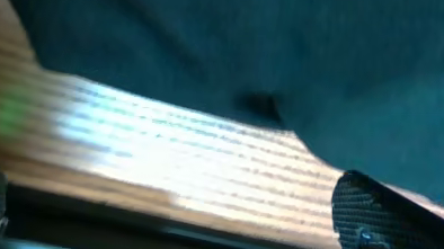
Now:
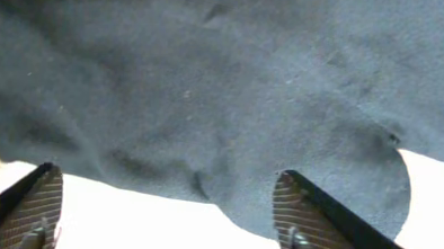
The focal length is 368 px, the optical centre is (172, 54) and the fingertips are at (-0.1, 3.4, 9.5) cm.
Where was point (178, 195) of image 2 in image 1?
[244, 117]
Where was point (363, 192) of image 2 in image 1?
out of view
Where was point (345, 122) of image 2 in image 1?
out of view
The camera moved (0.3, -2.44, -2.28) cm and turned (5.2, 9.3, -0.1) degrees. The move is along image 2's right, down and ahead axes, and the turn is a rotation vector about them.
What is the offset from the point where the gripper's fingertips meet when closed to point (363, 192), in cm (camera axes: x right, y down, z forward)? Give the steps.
Same point in image 1: out of view, so can't triangulate
Estimated depth ≈ 14.9 cm
Right of the camera = (x - centre x) * depth / focal length = (363 - 172) * 14.9 / 368 = 7.7 cm
Down from the camera = (y - centre y) * depth / focal length = (192 - 54) * 14.9 / 368 = 5.6 cm
From the fingertips = (right, down, depth) - fingertips = (7.7, 5.6, 14.9) - (-0.1, 3.4, 9.5) = (7.8, 2.2, 5.4) cm
Would the fingertips close on that exact spot? no
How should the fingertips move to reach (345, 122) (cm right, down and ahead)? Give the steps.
Same point in image 1: out of view, so can't triangulate
Estimated depth ≈ 14.9 cm
Right of the camera = (x - centre x) * depth / focal length = (345 - 172) * 14.9 / 368 = 7.0 cm
Down from the camera = (y - centre y) * depth / focal length = (122 - 54) * 14.9 / 368 = 2.8 cm
From the fingertips = (right, down, depth) - fingertips = (7.0, 2.8, 14.9) - (-0.1, 3.4, 9.5) = (7.1, -0.6, 5.4) cm
Would the fingertips close on that exact spot? no
